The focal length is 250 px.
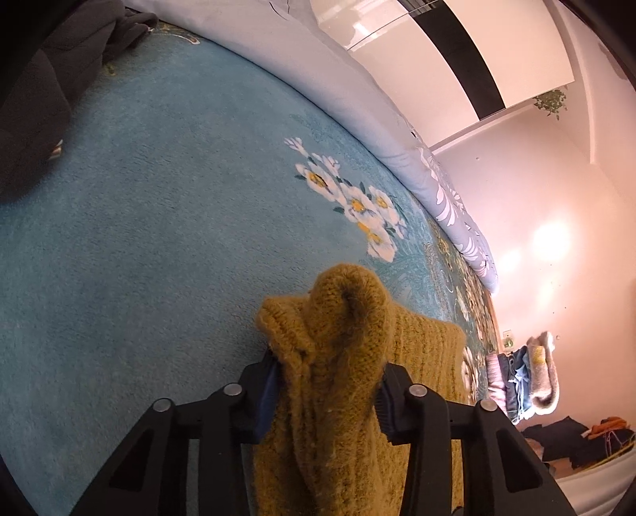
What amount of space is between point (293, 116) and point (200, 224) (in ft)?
0.724

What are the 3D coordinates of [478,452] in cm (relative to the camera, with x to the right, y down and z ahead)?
(4.8, 5.3, 4.9)

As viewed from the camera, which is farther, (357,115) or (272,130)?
(357,115)

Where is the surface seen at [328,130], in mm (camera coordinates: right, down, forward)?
(9, -221, 315)

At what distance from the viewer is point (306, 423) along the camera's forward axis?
92mm

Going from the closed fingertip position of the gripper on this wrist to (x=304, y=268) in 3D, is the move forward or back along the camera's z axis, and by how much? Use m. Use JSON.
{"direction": "forward", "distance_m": 0.050}

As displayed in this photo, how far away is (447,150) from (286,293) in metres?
3.794

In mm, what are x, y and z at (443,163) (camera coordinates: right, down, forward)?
(1719, -1657, 2887)

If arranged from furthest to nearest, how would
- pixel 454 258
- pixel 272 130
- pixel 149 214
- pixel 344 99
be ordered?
pixel 454 258
pixel 344 99
pixel 272 130
pixel 149 214

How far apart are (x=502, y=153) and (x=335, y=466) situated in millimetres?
3560

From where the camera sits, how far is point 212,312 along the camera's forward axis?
4.54 inches

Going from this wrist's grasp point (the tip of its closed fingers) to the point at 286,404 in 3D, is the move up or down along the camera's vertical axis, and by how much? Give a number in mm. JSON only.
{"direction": "down", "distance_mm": 19}

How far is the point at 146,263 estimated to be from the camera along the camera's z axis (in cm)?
9.5

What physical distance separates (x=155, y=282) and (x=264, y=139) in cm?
17.2

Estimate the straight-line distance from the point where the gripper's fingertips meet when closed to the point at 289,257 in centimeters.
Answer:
6.9

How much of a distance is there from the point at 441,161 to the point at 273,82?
3.501 metres

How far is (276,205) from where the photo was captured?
18.2 cm

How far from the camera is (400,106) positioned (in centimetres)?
136.3

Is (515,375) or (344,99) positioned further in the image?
(515,375)

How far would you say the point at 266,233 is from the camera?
6.44 inches

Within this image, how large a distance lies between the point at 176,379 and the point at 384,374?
9.1 cm

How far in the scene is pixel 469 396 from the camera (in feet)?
1.179

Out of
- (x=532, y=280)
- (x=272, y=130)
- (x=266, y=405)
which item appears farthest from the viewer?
(x=532, y=280)

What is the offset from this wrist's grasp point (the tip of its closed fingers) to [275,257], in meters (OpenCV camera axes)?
(-0.031, -0.050, 0.032)

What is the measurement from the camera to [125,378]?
7.1cm

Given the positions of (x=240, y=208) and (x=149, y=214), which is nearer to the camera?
(x=149, y=214)

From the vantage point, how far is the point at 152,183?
0.108m
